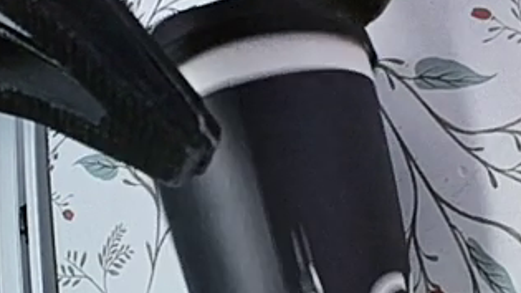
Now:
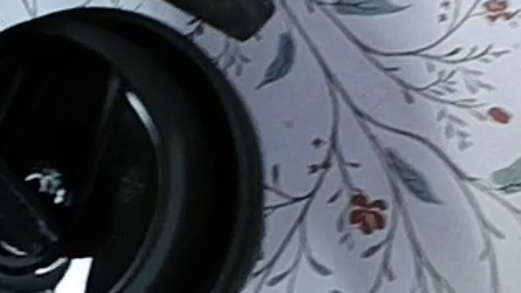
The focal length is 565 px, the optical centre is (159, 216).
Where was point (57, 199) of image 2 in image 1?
moved
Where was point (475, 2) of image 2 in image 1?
out of view
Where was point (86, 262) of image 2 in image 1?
moved
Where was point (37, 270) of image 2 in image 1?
moved
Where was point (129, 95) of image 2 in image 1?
moved
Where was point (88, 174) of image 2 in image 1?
moved
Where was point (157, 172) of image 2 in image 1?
moved
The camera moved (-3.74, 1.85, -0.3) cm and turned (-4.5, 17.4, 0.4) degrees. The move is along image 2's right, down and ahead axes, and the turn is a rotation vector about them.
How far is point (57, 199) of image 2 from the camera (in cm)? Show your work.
Match in image 1: it moved, so can't triangulate
Depth by eye ≈ 11.1 cm
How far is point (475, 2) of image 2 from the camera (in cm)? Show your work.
Match in image 1: out of view, so can't triangulate
Depth by eye ≈ 19.6 cm
